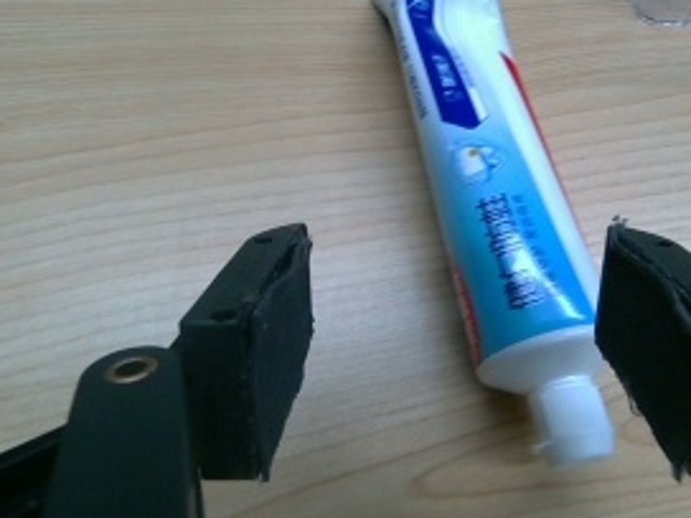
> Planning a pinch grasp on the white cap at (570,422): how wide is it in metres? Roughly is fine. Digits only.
0.02
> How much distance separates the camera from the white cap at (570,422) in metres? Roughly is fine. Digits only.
0.13
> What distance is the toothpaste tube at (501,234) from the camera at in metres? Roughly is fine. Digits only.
0.14
